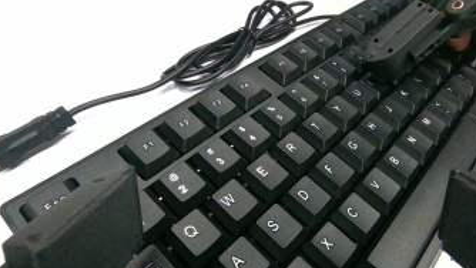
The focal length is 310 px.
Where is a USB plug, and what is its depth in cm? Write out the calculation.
Location: (16, 146)
Edge pixels: (10, 132), (23, 159)
Span in pixels = √((23 − 10)² + (159 − 132)²) = 30 px
Physical span ≈ 1.3 cm
Depth = focal length × physical span / span in pixels = 310 × 1.3 / 30 = 13.4 cm
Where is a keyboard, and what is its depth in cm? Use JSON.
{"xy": [294, 166], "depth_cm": 13.5}
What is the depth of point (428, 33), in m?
0.165
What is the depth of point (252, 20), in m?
0.213
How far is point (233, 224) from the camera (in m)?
0.115
